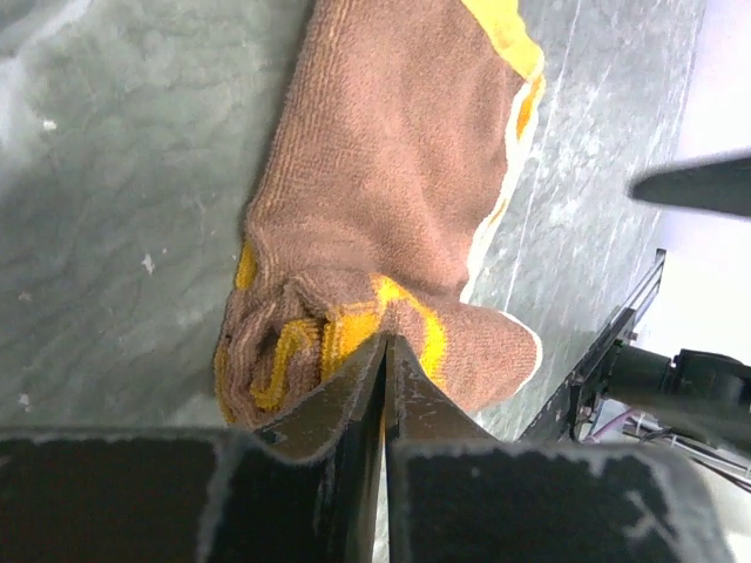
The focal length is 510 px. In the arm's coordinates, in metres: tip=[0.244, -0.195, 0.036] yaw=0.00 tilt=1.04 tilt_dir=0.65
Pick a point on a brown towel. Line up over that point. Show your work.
Brown towel: pixel (399, 149)
Going straight down, the gripper lands at: (303, 315)
Offset right in the picture ≈ 0.018 m
Offset up in the picture ≈ 0.054 m
Picture right, in the arm's axes = (cos(yaw), sin(yaw)) = (cos(0.00), sin(0.00)) = (1.000, 0.000)
Picture up, in the arm's axes = (-sin(yaw), cos(yaw)) = (0.000, 1.000)
Move = offset right × picture right + offset up × picture up = 0.018 × (1.000, 0.000) + 0.054 × (0.000, 1.000) = (0.018, 0.054) m
Goal = tip + move = (0.244, -0.195) + (0.018, 0.054) = (0.262, -0.141) m
Distance to move = √(0.018² + 0.054²) = 0.057 m
Lined up already (within 0.02 m)? 0.057 ≥ 0.02, so no
